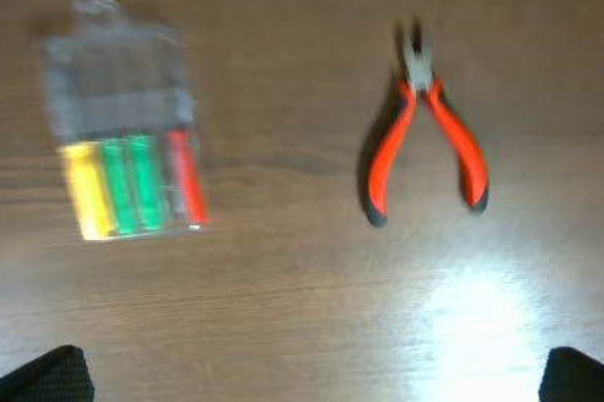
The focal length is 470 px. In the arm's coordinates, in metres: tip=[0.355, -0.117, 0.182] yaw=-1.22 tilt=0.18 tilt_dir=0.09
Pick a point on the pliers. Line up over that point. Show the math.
Pliers: at (422, 84)
Where the gripper would land: (301, 176)
Error right in the picture: about 0.067 m
Error up in the picture: about 0.053 m
Picture right, in the arm's axes = (cos(yaw), sin(yaw)) = (cos(-1.22), sin(-1.22)) = (0.344, -0.939)
Picture up, in the arm's axes = (-sin(yaw), cos(yaw)) = (0.939, 0.344)
Move = error right * picture right + error up * picture up = 0.067 * (0.344, -0.939) + 0.053 * (0.939, 0.344) = (0.073, -0.045) m
Goal = tip + move = (0.355, -0.117) + (0.073, -0.045) = (0.428, -0.162) m
Length of the move = sqrt(0.073^2 + (-0.045)^2) = 0.086 m
Already lined up (within 0.02 m)? 0.086 >= 0.02, so no
